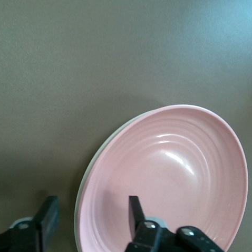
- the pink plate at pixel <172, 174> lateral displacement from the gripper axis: 7.5 cm right
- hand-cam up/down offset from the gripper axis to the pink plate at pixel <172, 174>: 1.5 cm up
